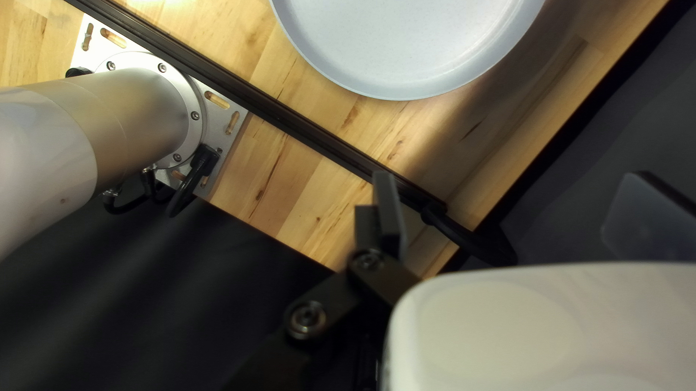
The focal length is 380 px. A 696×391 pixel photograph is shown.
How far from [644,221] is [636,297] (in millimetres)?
76

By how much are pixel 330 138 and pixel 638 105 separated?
0.974 ft

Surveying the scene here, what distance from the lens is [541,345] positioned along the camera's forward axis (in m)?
0.063

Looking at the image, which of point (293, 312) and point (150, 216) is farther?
point (150, 216)

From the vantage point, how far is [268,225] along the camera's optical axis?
466mm

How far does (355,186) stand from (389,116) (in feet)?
0.290

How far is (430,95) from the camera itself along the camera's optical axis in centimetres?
36.7

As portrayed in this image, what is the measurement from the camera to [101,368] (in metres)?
0.359

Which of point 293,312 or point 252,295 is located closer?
point 293,312

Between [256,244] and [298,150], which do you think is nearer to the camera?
[298,150]

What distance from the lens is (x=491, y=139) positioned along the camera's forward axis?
1.304ft

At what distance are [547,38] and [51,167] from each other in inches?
16.16

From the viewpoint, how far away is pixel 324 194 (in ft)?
1.452

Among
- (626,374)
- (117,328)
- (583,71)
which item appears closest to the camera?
(626,374)

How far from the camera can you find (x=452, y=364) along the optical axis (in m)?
0.062

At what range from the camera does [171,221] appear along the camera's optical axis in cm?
48.4

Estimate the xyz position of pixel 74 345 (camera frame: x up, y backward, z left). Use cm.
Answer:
(-14.4, -36.3, 25.5)

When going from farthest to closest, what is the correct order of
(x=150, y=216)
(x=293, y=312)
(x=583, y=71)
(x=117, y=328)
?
(x=150, y=216)
(x=117, y=328)
(x=583, y=71)
(x=293, y=312)

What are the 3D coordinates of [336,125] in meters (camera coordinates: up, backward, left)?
(0.072, -0.409, 0.009)

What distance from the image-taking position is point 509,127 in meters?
0.391

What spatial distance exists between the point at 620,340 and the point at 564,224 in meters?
0.374

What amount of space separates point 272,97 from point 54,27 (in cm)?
23.7

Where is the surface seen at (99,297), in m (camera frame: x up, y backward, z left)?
(-0.110, -0.402, 0.256)
